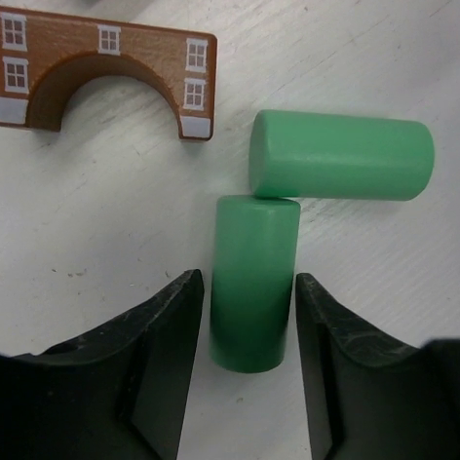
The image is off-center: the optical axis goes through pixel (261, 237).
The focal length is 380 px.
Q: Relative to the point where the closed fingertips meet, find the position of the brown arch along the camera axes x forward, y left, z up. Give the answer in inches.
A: -1.5, 2.3, 2.3
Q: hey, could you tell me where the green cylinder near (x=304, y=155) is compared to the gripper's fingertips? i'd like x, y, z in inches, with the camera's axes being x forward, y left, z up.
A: -1.1, -0.7, 1.7
